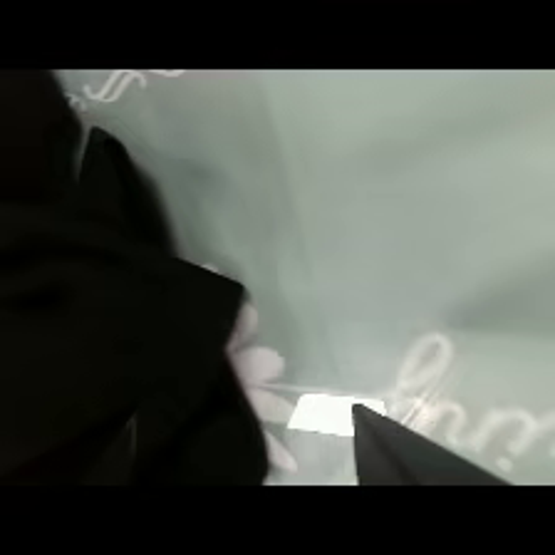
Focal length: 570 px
Q1. Which is nearer in depth, point column 385, row 318 or point column 536, row 343?
[1] point column 385, row 318
[2] point column 536, row 343
A1. 2

Q2. What distance is point column 469, row 278 from the camera at?
[1] 6.8 in
[2] 0.7 in
[3] 1.6 in
[4] 3.3 in
A2. 1

Q3. Give the depth of point column 506, row 298 relative to the camera.
[1] 6.6 in
[2] 0.9 in
[3] 1.7 in
[4] 3.3 in
A3. 1

Q4. So how far away from us is point column 491, row 201 in this picture?
[1] 24.0 in
[2] 47.0 in
[3] 12.3 in
[4] 6.3 in
A4. 4

Q5. Along the viewing direction, how far away is point column 107, row 442?
[1] 6.3 in
[2] 13.4 in
A5. 1

Q6. What's the depth of point column 481, row 310 in this frame?
[1] 6.8 in
[2] 10.9 in
[3] 17.3 in
[4] 27.5 in
A6. 1

